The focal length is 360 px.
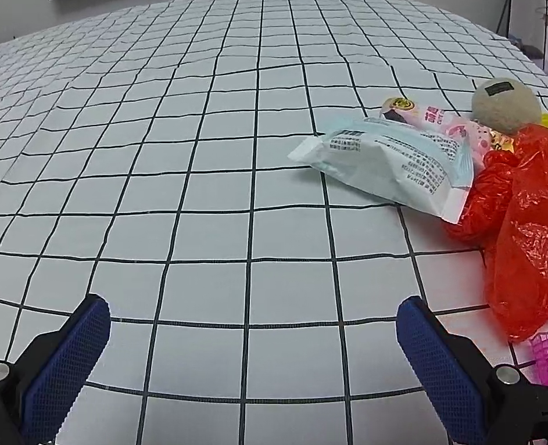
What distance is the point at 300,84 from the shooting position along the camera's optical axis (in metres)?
0.324

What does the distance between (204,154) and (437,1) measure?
5.035 ft

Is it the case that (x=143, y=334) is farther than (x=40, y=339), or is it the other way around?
(x=143, y=334)

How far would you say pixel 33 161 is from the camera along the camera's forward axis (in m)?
0.271

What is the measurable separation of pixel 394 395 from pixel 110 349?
0.141 meters

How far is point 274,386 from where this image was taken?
15.2 cm

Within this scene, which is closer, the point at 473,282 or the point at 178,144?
the point at 473,282

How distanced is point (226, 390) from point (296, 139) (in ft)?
0.617

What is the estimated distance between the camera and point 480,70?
0.351m

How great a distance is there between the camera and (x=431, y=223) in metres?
0.209

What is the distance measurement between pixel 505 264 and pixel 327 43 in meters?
0.357

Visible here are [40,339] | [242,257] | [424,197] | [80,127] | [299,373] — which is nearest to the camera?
[40,339]

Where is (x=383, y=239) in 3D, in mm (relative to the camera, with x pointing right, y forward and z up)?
(65, 203, -11)

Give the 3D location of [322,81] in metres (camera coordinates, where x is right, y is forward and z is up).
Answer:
(0.049, 0.325, 0.137)

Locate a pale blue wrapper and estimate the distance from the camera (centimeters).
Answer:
[388,169], 19.3 centimeters

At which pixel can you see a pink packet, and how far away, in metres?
(429, 117), 0.226 metres

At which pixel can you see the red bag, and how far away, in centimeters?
[539, 228], 12.1 centimeters

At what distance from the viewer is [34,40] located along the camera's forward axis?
1.823 feet

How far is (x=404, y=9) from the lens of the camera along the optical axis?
1.683 feet

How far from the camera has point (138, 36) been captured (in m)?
0.465
